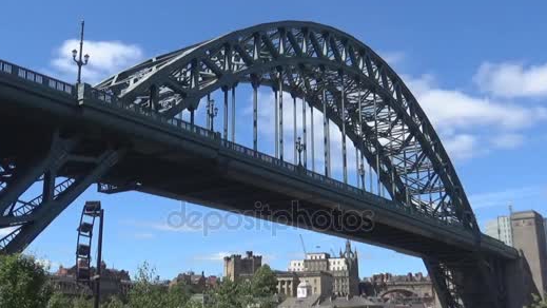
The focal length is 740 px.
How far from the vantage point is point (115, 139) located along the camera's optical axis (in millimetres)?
48480

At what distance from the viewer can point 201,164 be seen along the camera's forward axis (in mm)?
55819

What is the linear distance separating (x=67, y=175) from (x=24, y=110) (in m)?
10.7

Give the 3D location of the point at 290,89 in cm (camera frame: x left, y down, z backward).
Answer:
(-179, -690, -7925)

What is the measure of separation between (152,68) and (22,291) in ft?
78.9

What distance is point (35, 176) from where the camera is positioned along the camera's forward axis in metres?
41.4

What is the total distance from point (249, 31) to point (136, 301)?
3113cm

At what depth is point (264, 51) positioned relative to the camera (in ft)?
236

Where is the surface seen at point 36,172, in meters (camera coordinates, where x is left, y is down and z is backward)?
(13.25, 1.03, -41.56)

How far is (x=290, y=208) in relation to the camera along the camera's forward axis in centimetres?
7495

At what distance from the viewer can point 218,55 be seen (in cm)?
6415

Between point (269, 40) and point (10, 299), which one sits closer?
point (10, 299)

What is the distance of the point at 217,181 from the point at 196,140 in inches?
333

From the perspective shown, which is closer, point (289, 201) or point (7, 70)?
point (7, 70)

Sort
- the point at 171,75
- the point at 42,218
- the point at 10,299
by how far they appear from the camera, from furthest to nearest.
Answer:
the point at 171,75 → the point at 42,218 → the point at 10,299

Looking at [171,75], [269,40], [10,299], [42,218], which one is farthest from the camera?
[269,40]

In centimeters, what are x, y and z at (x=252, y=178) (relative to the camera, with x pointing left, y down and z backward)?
(173, 203, -6115)

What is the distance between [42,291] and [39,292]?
4.85 ft

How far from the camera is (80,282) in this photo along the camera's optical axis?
1055 inches

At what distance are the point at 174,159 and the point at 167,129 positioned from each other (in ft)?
14.5

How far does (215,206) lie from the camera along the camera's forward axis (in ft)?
228

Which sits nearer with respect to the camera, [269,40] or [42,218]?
[42,218]

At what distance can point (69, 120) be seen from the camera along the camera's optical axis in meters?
44.2
